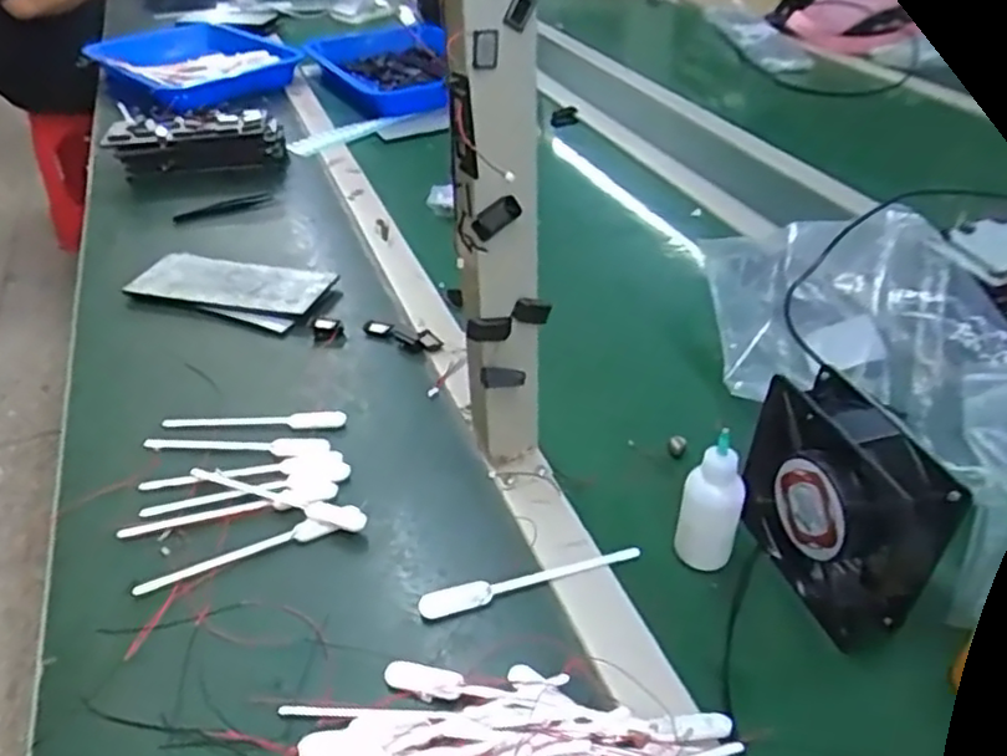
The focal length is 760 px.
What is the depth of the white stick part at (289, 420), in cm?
61.1
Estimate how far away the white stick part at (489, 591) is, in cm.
48.4
